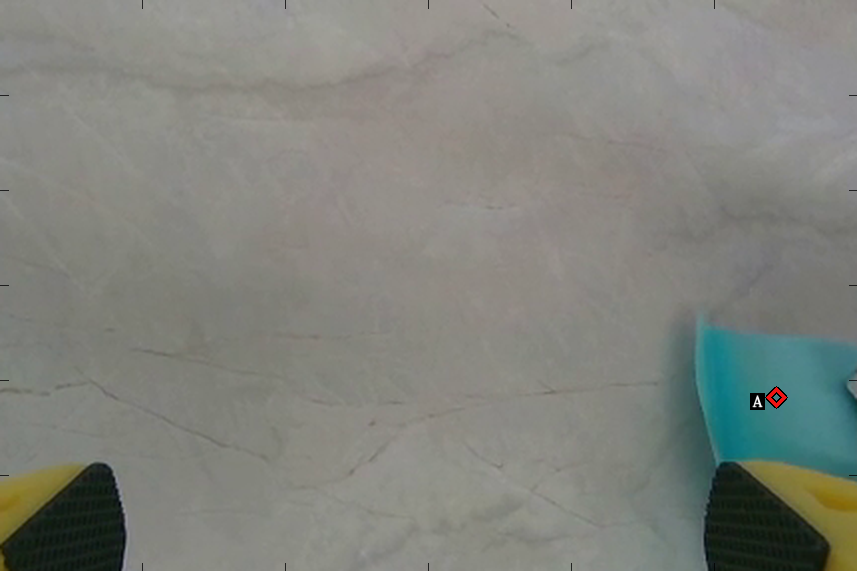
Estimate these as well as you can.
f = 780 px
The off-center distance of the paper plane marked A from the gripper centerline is 14 centimeters to the right.
